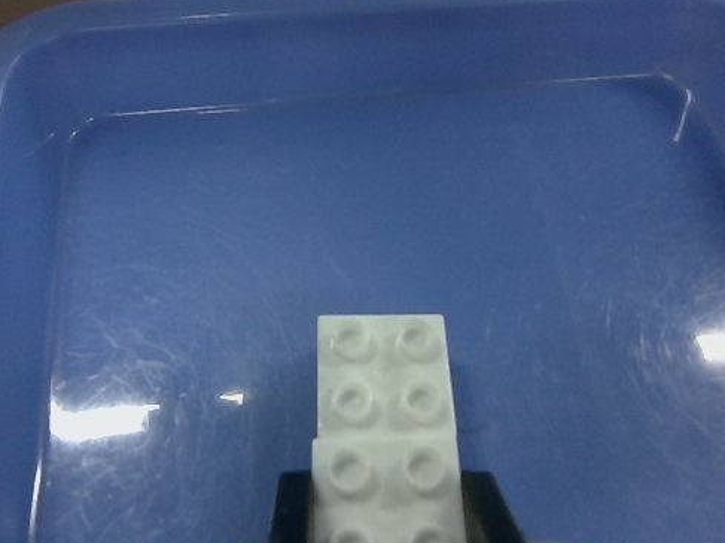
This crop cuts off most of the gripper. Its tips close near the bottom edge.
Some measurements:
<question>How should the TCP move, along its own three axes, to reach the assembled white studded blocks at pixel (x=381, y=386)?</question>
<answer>0.1 cm left, 3.0 cm up, 0.8 cm forward</answer>
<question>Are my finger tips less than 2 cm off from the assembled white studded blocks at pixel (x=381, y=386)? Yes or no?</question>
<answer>no</answer>
